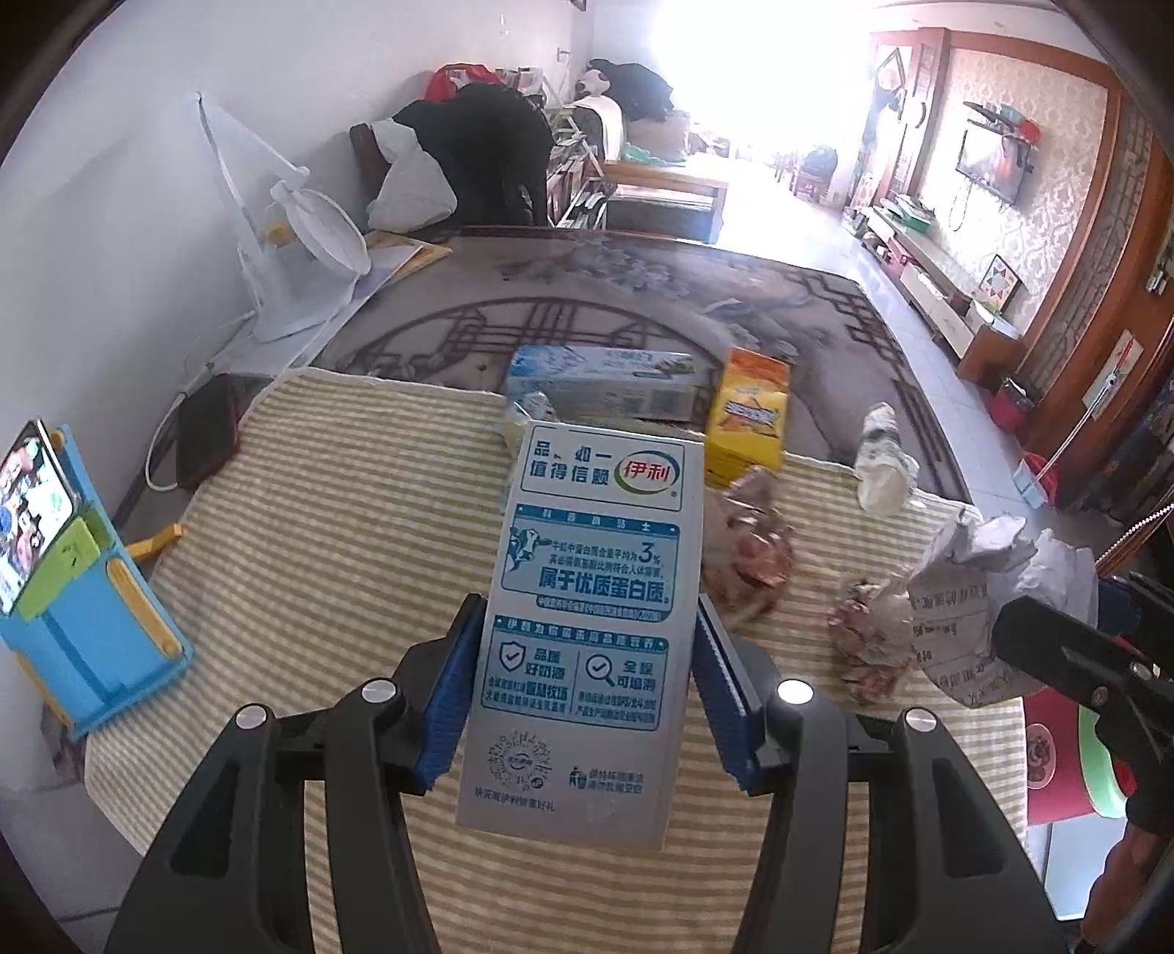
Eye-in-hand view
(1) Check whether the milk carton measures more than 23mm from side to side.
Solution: yes
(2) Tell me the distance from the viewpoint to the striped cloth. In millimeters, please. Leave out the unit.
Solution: 290
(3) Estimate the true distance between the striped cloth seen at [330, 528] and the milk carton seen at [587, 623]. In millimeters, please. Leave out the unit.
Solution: 264
